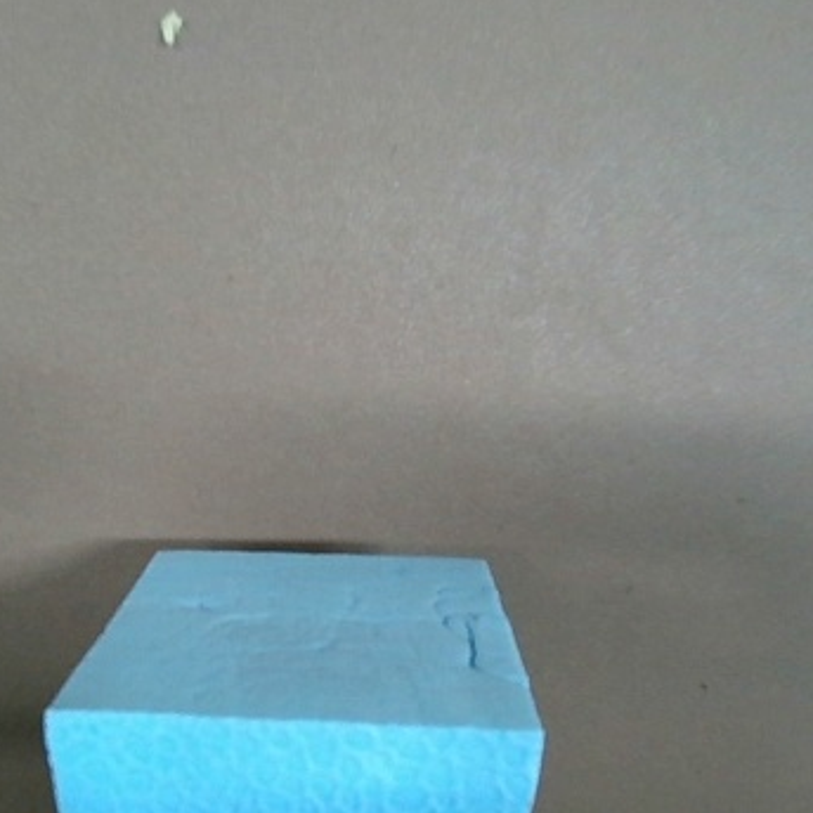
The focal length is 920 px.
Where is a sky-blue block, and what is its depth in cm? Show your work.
Position in the image: (296, 738)
Endpoints: (59, 794), (534, 801)
Size in pixels = √((534 - 59)² + (801 - 794)²) = 475 px
True size ≈ 5.8 cm
Depth = focal length × true size / size in pixels = 920 × 5.8 / 475 = 11.2 cm
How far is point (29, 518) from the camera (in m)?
0.176
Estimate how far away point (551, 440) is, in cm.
20.2
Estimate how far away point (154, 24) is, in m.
0.169
